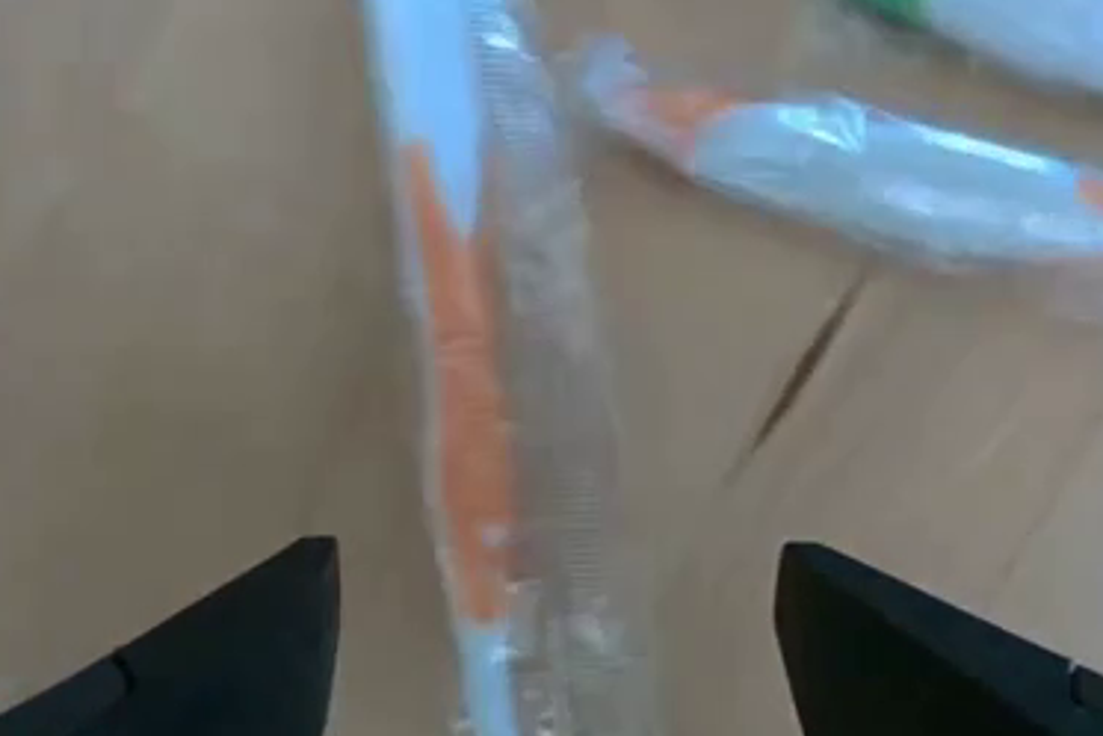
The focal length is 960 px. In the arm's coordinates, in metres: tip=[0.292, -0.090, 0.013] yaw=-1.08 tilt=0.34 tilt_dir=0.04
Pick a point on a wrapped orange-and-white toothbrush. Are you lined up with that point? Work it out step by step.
Wrapped orange-and-white toothbrush: pixel (474, 379)
Where the gripper would land: (520, 550)
Offset right in the picture ≈ -0.007 m
Offset up in the picture ≈ 0.023 m
Picture right, in the arm's axes = (cos(yaw), sin(yaw)) = (cos(-1.08), sin(-1.08)) = (0.471, -0.882)
Picture up, in the arm's axes = (-sin(yaw), cos(yaw)) = (0.882, 0.471)
Move = offset right * picture right + offset up * picture up = -0.007 * (0.471, -0.882) + 0.023 * (0.882, 0.471) = (0.017, 0.017) m
Goal = tip + move = (0.292, -0.090) + (0.017, 0.017) = (0.309, -0.073) m
Distance to move = sqrt(0.017^2 + 0.017^2) = 0.024 m
Lined up (within 0.02 m)? 0.024 >= 0.02, so no
